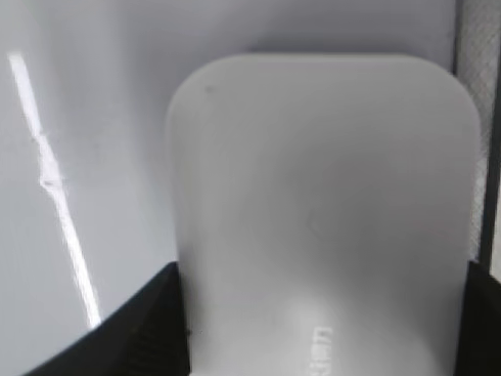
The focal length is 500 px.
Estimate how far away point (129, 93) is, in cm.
13.3
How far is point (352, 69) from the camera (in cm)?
10.0
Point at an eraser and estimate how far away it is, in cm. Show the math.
Pixel: (322, 230)
Edge pixels: (179, 255), (468, 255)
Apparent size = 468 − 179 = 289 px
Physical size ≈ 6.4 cm
Depth = focal length × physical size ÷ apparent size = 500 × 6.4 ÷ 289 = 11.1 cm
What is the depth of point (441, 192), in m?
0.11
